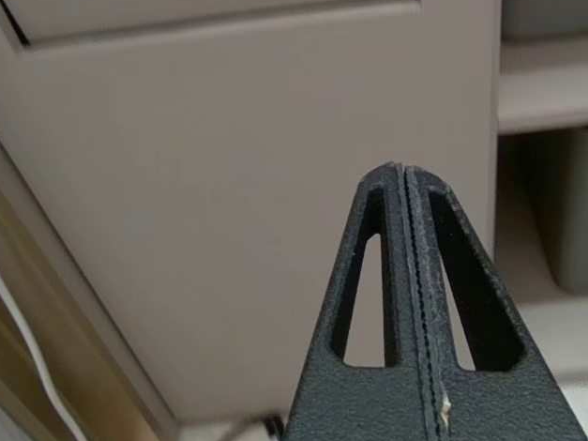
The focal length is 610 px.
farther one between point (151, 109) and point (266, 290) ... point (266, 290)
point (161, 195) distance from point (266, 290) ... 15.4 cm
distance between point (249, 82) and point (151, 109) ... 8.1 cm
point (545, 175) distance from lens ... 79.2 cm
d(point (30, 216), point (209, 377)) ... 30.3 cm
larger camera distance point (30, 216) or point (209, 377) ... point (209, 377)
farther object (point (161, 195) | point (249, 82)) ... point (161, 195)
